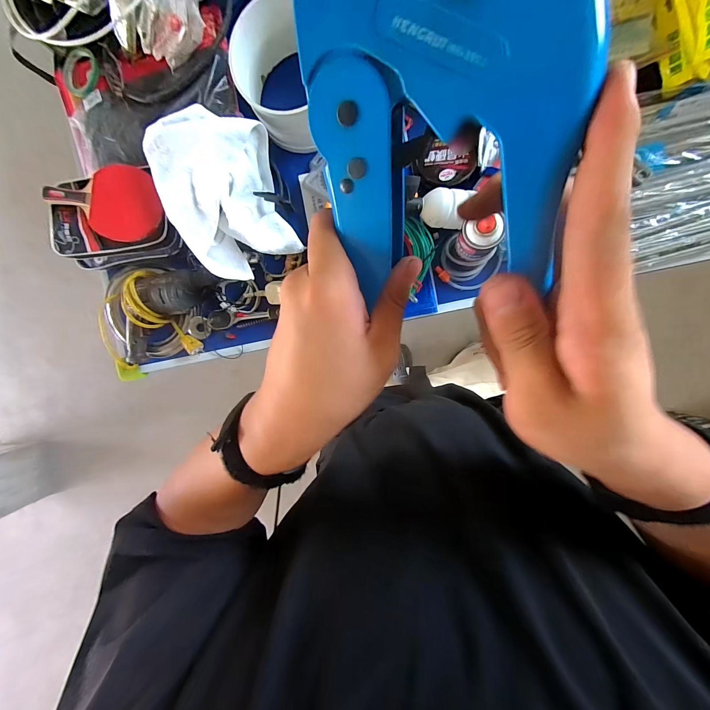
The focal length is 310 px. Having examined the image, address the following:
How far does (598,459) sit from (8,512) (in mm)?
2856

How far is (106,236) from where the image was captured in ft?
2.101

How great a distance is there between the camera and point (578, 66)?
0.095 m

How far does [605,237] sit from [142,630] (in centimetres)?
32.9

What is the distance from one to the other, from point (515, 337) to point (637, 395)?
49 mm

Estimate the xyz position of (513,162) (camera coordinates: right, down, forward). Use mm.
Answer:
(59, -71, 113)

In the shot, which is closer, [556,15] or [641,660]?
[556,15]

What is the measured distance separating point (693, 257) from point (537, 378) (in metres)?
0.724

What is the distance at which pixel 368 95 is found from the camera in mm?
115

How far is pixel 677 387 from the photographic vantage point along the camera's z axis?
1687 mm

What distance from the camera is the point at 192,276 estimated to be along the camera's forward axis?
616 mm

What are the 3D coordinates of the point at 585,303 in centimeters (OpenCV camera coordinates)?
(8.7, -1.9, 11.6)

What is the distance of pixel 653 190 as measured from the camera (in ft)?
1.768

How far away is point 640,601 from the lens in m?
0.188

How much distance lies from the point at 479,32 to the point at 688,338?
7.409 ft

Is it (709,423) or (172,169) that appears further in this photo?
(709,423)

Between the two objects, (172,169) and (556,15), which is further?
(172,169)

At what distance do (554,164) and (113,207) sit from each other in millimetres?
783

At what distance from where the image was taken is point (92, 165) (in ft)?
2.387

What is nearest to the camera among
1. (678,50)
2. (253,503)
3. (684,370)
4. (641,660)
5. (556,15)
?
(556,15)

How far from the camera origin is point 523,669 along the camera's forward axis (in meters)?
0.155

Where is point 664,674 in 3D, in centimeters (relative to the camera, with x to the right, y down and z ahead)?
(15.4, 16.0, 15.2)

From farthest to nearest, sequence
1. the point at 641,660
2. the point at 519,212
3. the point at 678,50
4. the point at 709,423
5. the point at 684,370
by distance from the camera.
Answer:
1. the point at 684,370
2. the point at 709,423
3. the point at 678,50
4. the point at 641,660
5. the point at 519,212
